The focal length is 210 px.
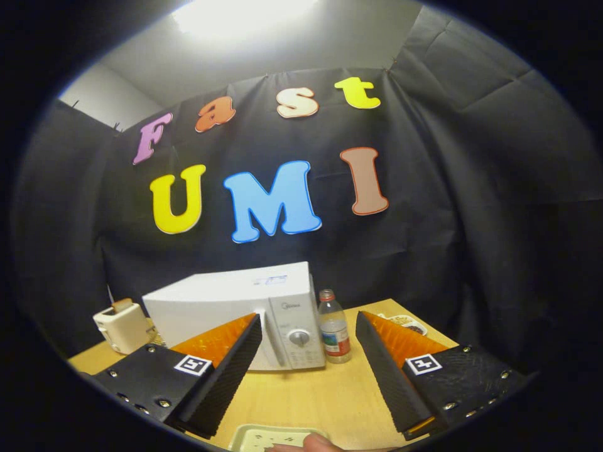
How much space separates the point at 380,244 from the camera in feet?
2.368

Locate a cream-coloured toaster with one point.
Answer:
[121, 326]

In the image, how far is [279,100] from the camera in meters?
0.796

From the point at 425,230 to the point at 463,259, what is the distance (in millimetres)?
222

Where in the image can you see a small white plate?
[407, 324]

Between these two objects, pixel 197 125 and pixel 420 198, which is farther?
pixel 197 125

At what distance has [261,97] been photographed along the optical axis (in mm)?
806

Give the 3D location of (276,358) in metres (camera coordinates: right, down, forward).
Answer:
(-0.057, 0.312, 0.338)

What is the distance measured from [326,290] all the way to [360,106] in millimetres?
882

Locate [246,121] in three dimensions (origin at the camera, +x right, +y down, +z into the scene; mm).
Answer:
(-251, -539, 791)

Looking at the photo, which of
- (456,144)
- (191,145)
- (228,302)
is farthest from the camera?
(191,145)

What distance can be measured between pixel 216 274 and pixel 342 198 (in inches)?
20.62

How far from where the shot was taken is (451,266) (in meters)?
0.636

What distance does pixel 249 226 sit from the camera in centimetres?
74.5

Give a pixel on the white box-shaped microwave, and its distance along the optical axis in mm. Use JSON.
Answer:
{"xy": [231, 307], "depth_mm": 334}

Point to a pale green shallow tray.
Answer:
[269, 436]

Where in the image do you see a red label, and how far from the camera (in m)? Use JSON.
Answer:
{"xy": [342, 345], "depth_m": 0.358}

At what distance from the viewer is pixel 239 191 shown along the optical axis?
755 millimetres

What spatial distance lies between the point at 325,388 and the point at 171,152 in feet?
3.834

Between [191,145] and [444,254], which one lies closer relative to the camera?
[444,254]

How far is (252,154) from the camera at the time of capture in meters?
0.768

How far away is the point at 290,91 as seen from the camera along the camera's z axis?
80.2 cm
